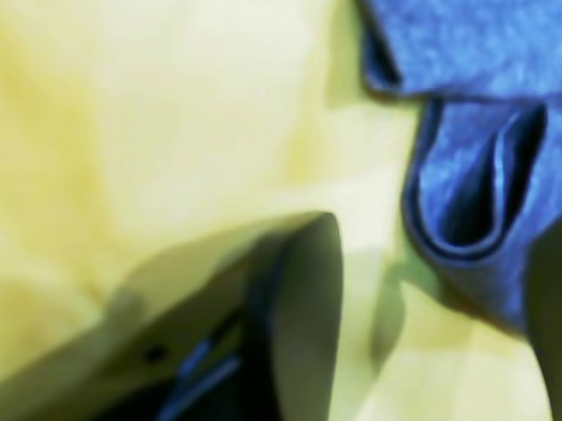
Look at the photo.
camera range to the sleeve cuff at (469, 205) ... 13.7 cm.
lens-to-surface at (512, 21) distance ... 13.0 cm.
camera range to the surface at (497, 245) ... 13.6 cm.
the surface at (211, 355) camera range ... 8.3 cm.
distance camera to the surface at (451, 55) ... 11.8 cm.
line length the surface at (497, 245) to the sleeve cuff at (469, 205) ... 1.1 cm.
